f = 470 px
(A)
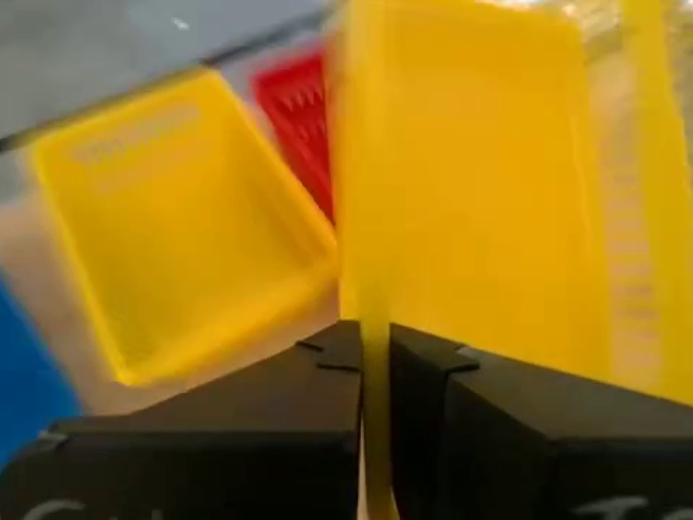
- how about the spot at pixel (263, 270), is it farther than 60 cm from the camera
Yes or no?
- No.
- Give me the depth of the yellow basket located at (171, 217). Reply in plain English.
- The camera sees the yellow basket located at (171, 217) at a depth of 28.1 cm.
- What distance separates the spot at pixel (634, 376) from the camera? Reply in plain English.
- The range from the camera to the spot at pixel (634, 376) is 17.2 cm.
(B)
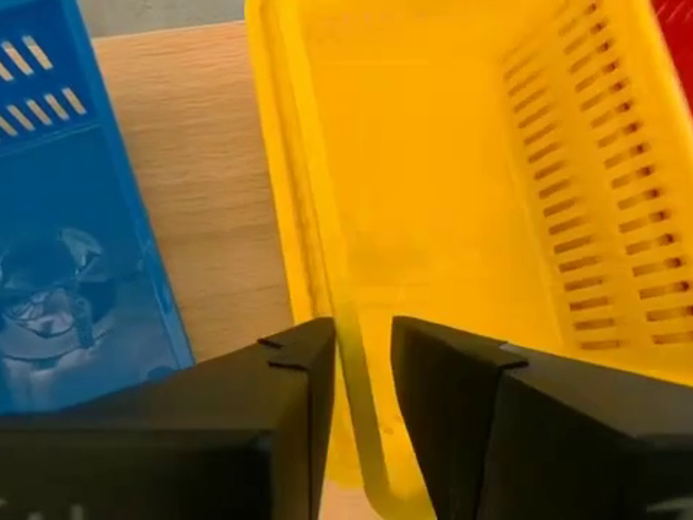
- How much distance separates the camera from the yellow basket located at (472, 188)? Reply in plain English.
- The camera sees the yellow basket located at (472, 188) at a depth of 20.5 cm.
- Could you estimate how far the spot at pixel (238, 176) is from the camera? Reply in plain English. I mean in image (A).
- In camera coordinates, the spot at pixel (238, 176) has a depth of 28.6 cm.
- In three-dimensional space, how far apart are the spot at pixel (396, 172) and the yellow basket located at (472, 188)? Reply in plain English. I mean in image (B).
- Measured in 3D, the distance from the spot at pixel (396, 172) to the yellow basket located at (472, 188) is 3.4 cm.
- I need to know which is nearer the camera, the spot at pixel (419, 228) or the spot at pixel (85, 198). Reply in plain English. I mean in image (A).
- Between the spot at pixel (85, 198) and the spot at pixel (419, 228), the nearer to the camera turns out to be the spot at pixel (419, 228).
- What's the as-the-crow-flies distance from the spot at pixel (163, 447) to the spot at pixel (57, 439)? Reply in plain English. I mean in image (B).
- The real-world distance between the spot at pixel (163, 447) and the spot at pixel (57, 439) is approximately 0.8 cm.
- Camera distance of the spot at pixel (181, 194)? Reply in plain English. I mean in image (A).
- The distance between the lens and the spot at pixel (181, 194) is 28.7 cm.
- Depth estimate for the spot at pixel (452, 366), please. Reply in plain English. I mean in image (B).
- The spot at pixel (452, 366) is at a depth of 7.8 cm.
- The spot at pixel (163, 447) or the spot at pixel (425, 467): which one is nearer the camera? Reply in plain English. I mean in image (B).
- Of the spot at pixel (163, 447) and the spot at pixel (425, 467), the camera is closer to the spot at pixel (163, 447).
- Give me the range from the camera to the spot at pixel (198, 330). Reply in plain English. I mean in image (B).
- Measured from the camera, the spot at pixel (198, 330) is 18.3 cm away.
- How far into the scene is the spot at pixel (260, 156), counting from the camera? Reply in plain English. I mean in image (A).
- Relative to the camera, the spot at pixel (260, 156) sits at a depth of 25.6 cm.
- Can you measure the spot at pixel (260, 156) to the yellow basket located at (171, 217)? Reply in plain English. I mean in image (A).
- Between the spot at pixel (260, 156) and the yellow basket located at (171, 217), the distance is 7.2 cm.
